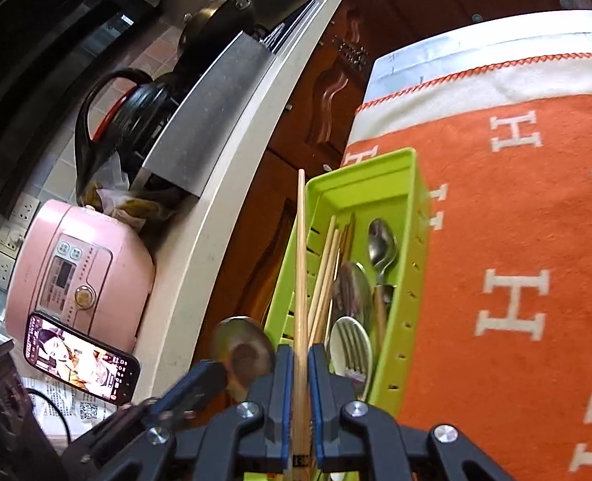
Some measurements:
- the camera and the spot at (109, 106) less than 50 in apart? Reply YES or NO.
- YES
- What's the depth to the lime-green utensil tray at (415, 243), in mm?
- The camera is 181 mm from the lime-green utensil tray at (415, 243).
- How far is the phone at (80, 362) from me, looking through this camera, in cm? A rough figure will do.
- The camera is 25 cm from the phone at (80, 362).
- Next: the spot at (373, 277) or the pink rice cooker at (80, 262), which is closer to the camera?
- The spot at (373, 277).
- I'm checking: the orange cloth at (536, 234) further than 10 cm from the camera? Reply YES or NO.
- YES
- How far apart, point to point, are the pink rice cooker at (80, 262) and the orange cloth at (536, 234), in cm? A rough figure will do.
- Looks like 45 cm.
